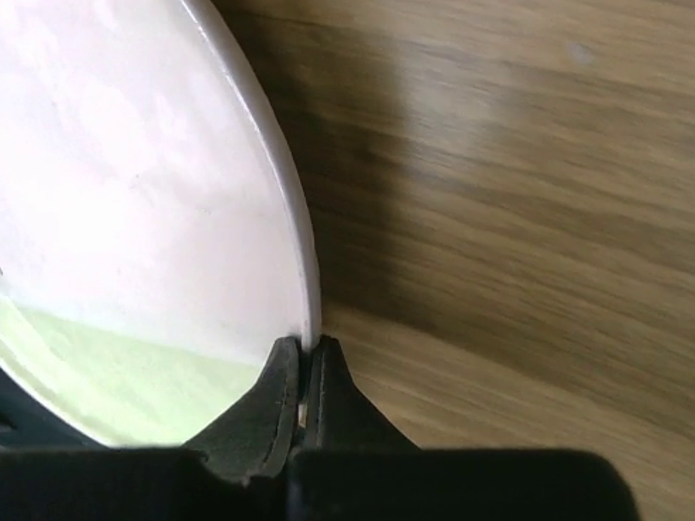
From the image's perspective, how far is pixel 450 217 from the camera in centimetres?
14.0

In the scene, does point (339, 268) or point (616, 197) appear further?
point (339, 268)

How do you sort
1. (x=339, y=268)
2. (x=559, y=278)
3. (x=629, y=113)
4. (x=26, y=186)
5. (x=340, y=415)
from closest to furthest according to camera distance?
1. (x=340, y=415)
2. (x=629, y=113)
3. (x=559, y=278)
4. (x=339, y=268)
5. (x=26, y=186)

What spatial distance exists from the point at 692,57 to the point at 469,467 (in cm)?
10.4

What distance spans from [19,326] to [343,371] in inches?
7.32

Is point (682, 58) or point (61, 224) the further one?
point (61, 224)

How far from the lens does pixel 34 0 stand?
150mm

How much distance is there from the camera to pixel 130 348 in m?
0.203

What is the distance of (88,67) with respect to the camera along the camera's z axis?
152 mm

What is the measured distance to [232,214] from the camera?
0.152 metres

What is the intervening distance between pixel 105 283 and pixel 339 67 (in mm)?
116

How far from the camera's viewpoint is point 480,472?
3.3 centimetres

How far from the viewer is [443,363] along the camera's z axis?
0.162m

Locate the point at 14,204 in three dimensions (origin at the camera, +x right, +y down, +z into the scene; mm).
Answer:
(-121, -20, 198)

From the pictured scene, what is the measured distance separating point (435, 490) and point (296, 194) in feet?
0.359

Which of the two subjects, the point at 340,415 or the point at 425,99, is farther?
the point at 425,99

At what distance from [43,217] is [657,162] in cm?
18.9

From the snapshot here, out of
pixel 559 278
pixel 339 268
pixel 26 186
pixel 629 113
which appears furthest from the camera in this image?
pixel 26 186

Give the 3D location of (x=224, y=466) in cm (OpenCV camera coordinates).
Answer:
(-1.6, 2.6, 6.9)

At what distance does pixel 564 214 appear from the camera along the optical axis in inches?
5.02

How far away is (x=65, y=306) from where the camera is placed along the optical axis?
0.698ft

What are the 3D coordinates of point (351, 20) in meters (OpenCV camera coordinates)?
(0.001, -0.055, 0.129)

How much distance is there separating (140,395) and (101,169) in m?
0.090
